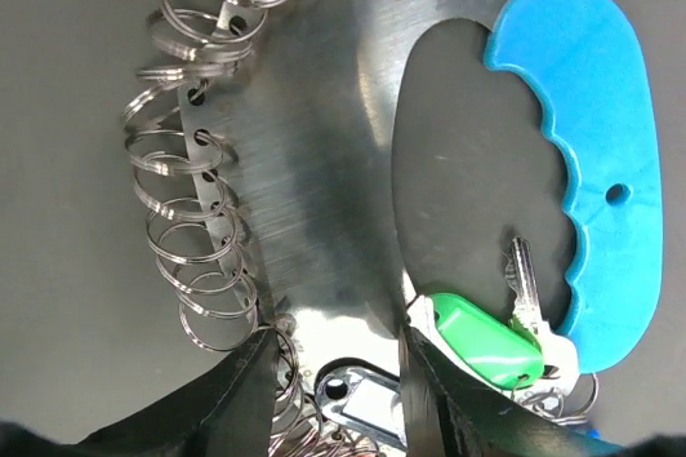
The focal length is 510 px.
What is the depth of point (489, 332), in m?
0.15
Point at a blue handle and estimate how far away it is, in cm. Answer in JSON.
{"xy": [562, 36], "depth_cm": 12.3}
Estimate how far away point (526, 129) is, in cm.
13.7
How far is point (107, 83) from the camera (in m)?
0.12
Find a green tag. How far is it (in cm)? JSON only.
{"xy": [499, 355], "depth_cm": 15.4}
